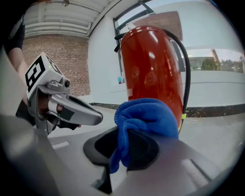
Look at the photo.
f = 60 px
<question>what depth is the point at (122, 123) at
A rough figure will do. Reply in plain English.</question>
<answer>About 0.1 metres from the camera.</answer>
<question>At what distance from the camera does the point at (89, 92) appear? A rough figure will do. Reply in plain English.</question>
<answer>That's 1.6 metres.</answer>
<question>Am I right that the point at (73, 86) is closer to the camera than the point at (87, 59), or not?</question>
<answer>yes</answer>
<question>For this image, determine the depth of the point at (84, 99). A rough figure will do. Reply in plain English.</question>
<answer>The camera is 1.5 metres from the point at (84, 99).</answer>
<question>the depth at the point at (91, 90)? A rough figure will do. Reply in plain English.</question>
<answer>The camera is 1.6 metres from the point at (91, 90).</answer>
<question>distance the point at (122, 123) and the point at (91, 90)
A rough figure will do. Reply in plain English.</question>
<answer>Best guess: 1.8 metres.</answer>
